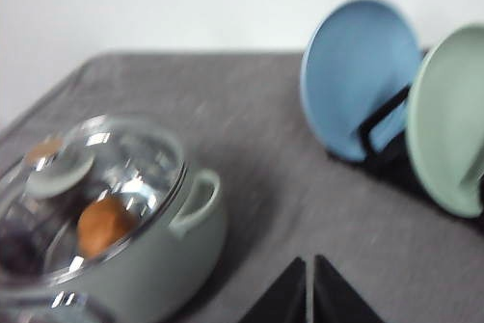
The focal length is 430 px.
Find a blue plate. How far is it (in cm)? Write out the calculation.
Location: (363, 56)
Edges: (315, 134), (393, 8)
Span in the image = √((393 − 315)² + (134 − 8)²) = 148 px
Actual span ≈ 18.9 cm
Depth = focal length × actual span / span in the image = 430 × 18.9 / 148 = 54.9 cm
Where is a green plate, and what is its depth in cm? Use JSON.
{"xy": [474, 93], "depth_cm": 47.5}
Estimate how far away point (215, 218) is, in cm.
46.9
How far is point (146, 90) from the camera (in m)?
0.88
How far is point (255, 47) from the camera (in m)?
0.90
